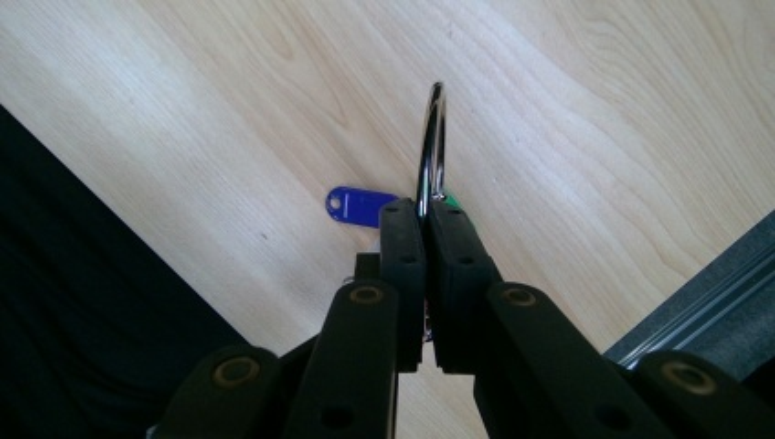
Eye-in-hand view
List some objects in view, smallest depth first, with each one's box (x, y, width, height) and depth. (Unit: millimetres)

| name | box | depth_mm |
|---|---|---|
| blue plastic key tag | [325, 187, 72, 42] | 232 |
| black cloth | [0, 108, 245, 329] | 249 |

